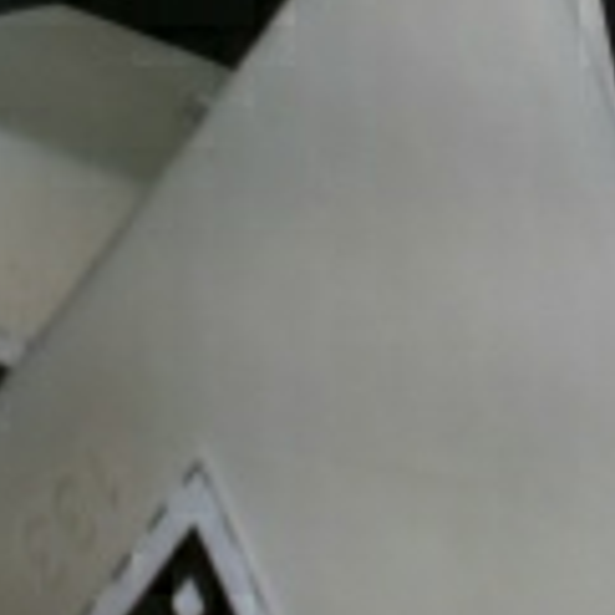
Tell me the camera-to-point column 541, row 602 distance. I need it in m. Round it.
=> 0.09
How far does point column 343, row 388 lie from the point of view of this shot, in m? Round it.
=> 0.09
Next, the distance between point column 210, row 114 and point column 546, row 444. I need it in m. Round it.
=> 0.04
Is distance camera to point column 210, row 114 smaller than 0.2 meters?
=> Yes.
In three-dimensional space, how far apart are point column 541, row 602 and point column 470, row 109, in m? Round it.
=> 0.03
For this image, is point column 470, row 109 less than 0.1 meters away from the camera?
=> Yes.
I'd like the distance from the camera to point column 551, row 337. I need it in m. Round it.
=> 0.09
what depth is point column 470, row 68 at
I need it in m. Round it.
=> 0.08
